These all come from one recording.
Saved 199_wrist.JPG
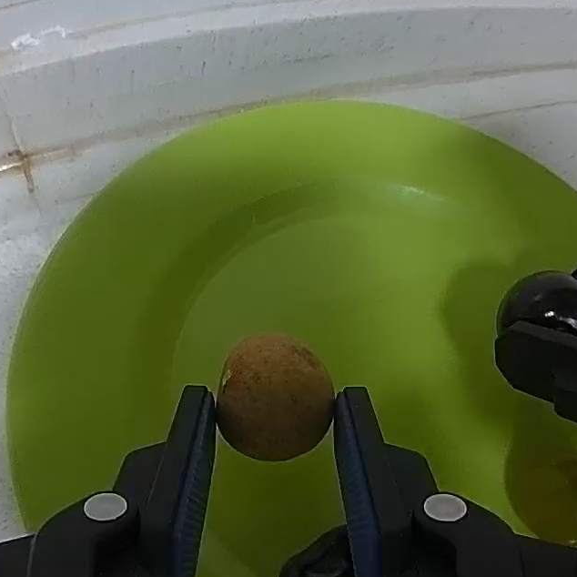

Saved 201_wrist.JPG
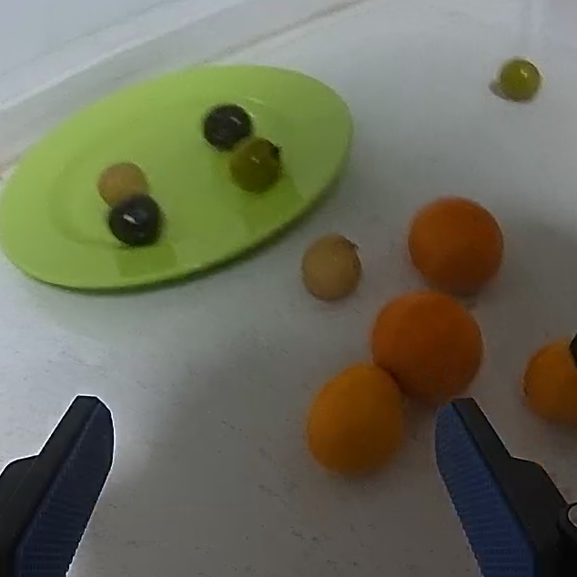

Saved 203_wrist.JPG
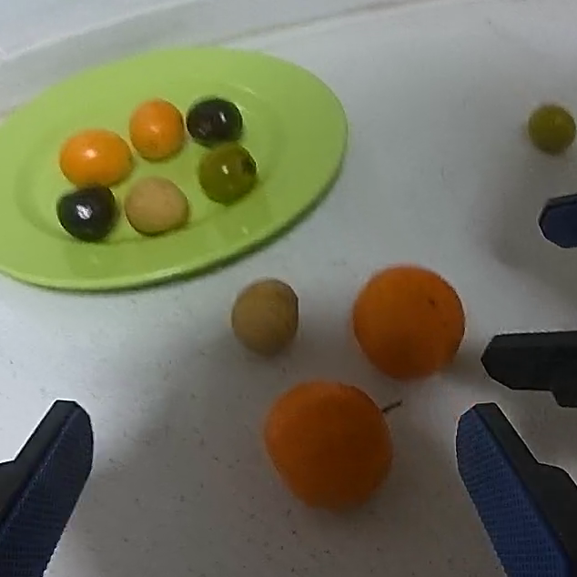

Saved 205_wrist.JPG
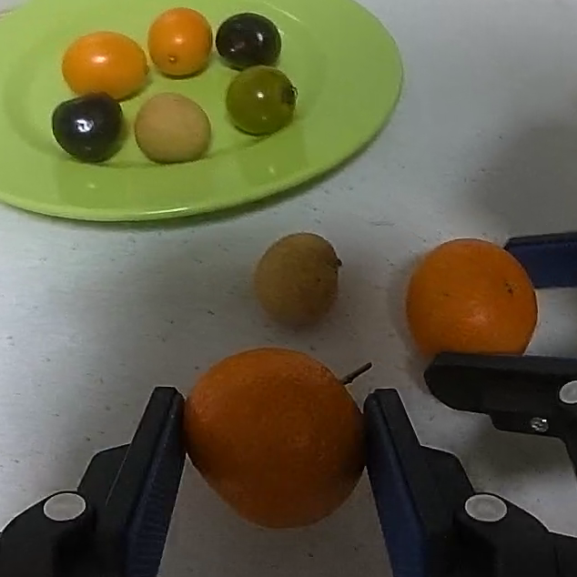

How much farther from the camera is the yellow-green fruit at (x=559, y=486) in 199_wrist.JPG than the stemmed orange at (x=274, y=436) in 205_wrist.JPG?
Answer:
1.1 in.
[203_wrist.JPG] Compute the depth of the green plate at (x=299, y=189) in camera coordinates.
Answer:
10.1 in.
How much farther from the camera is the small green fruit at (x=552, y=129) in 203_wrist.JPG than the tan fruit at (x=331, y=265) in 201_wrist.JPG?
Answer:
2.2 in.
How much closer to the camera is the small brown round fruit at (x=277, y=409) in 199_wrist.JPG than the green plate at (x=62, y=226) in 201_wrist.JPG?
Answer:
7.4 in.
